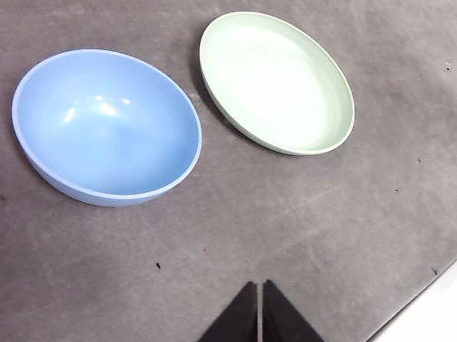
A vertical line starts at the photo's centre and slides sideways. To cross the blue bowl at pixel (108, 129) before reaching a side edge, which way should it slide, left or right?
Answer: Left.
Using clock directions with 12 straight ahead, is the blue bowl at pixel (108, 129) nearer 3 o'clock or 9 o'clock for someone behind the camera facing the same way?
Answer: 9 o'clock.
